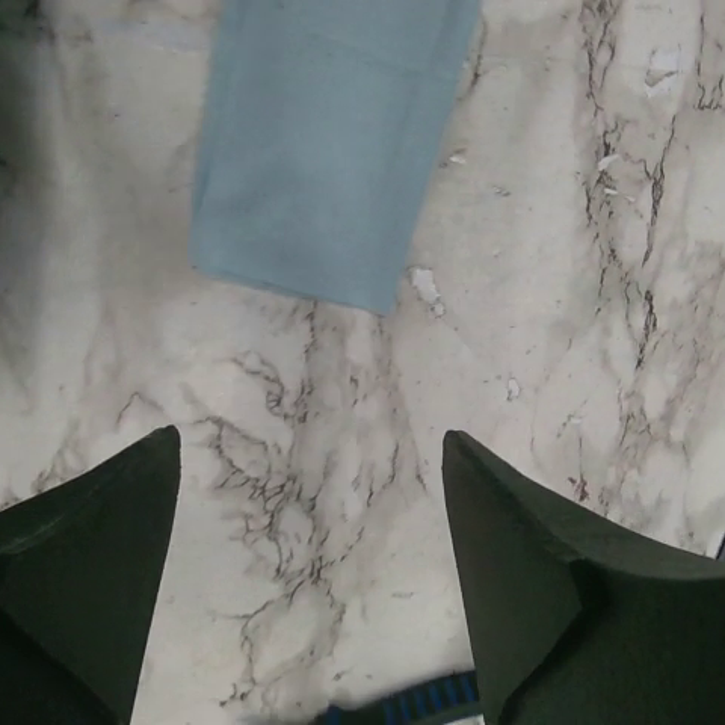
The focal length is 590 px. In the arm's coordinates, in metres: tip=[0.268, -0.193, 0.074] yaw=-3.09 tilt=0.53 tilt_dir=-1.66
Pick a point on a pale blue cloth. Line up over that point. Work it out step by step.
Pale blue cloth: at (330, 98)
Where the gripper would land: (303, 363)
Gap right in the image ≈ 0.009 m
Gap up in the image ≈ 0.085 m
Image right, in the arm's axes = (cos(yaw), sin(yaw)) = (cos(-3.09), sin(-3.09)) = (-0.999, -0.052)
Image up, in the arm's axes = (-sin(yaw), cos(yaw)) = (0.052, -0.999)
Move = gap right × image right + gap up × image up = 0.009 × (-0.999, -0.052) + 0.085 × (0.052, -0.999) = (-0.005, -0.085) m
Target = tip + move = (0.268, -0.193) + (-0.005, -0.085) = (0.263, -0.278) m
Distance to move = √((-0.005)² + (-0.085)²) = 0.085 m
Already lined up (within 0.02 m)? 0.085 ≥ 0.02, so no
